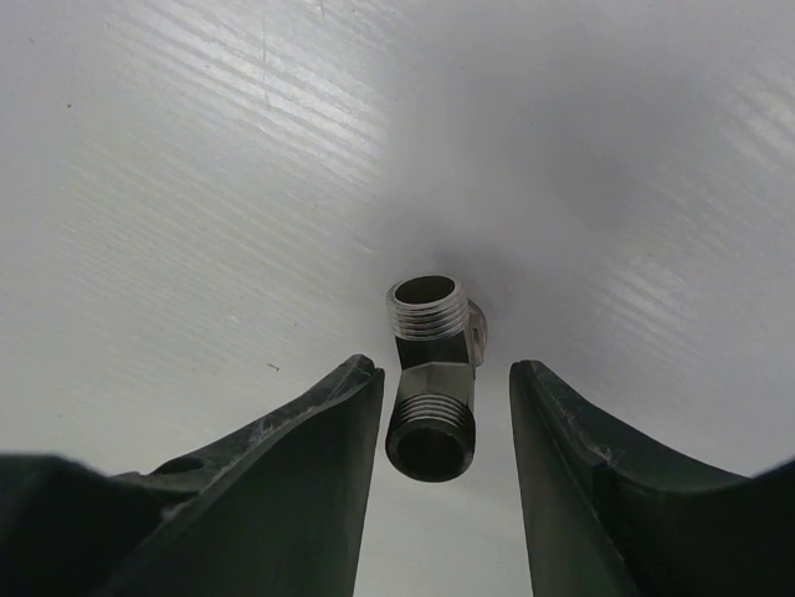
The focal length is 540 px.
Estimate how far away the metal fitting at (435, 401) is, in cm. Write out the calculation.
Physical size ≈ 5.1 cm
Opposite edges: (434, 482), (437, 275)
Size in pixels = √((437 - 434)² + (482 - 275)²) = 207 px
Distance from the camera = focal length × physical size / size in pixels = 540 × 5.1 / 207 = 13.3 cm
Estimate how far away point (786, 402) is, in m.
0.172
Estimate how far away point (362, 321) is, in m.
0.166
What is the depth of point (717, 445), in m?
0.183
